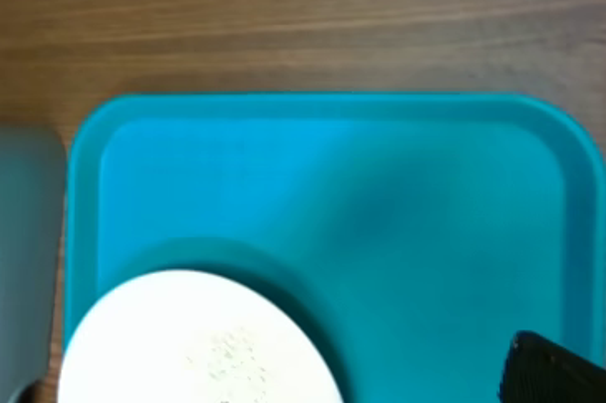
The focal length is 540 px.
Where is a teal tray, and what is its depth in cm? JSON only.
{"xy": [400, 208], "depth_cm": 30.0}
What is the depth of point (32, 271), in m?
0.355
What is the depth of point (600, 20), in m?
0.272
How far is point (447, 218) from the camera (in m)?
0.292
